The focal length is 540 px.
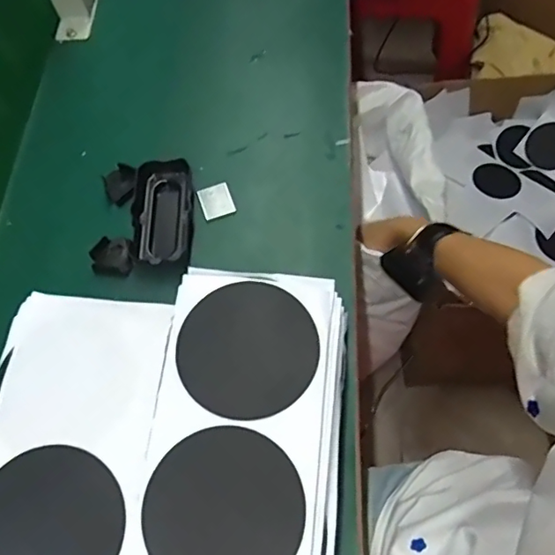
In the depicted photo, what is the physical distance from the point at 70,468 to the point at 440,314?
0.806 meters

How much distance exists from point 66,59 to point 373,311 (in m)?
0.539

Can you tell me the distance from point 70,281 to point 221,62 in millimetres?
283

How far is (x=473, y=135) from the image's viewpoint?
1118 mm

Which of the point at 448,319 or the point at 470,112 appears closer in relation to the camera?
the point at 448,319

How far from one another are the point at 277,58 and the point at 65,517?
1.515 ft

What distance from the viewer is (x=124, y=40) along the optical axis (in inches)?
24.54

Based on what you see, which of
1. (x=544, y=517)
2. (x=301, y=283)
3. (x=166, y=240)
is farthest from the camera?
(x=166, y=240)

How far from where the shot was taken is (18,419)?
34.9 centimetres

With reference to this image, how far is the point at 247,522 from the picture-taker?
31.8 cm

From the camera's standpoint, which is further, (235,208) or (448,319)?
(448,319)

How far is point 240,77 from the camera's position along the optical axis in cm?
56.5

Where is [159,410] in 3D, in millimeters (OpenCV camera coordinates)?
(-77, 87, 348)

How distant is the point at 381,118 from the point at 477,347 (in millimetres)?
476

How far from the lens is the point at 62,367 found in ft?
1.183

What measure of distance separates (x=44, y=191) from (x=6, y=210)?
0.042 meters

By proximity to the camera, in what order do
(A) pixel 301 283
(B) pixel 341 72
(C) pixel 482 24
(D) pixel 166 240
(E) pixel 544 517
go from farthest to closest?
(C) pixel 482 24, (B) pixel 341 72, (D) pixel 166 240, (A) pixel 301 283, (E) pixel 544 517

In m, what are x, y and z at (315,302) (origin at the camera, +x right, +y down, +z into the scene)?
(0.027, 0.018, 0.375)

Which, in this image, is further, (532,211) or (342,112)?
(532,211)

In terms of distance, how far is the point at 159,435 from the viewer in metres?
0.342

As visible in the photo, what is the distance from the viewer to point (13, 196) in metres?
0.539

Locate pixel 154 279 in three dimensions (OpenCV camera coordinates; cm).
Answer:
(-11.1, 0.2, 48.3)

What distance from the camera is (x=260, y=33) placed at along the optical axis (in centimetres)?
58.4
